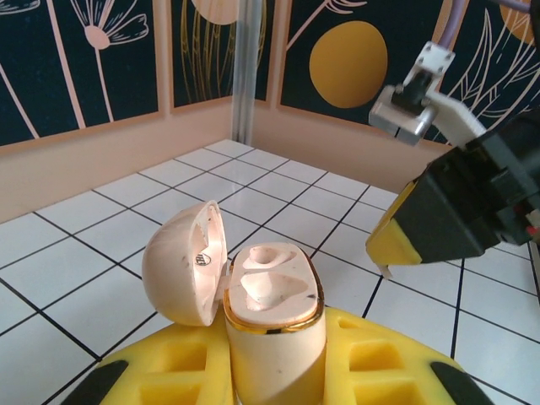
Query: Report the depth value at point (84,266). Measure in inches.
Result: It's 16.8 in away.
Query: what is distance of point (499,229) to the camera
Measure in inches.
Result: Maybe 7.9 in.
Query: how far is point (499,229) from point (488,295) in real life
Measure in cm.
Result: The distance is about 32.4 cm.
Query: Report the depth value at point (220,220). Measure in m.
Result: Close to 0.107 m.
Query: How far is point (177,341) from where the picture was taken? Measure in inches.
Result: I'd say 2.8 in.
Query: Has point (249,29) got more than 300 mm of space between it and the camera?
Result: yes
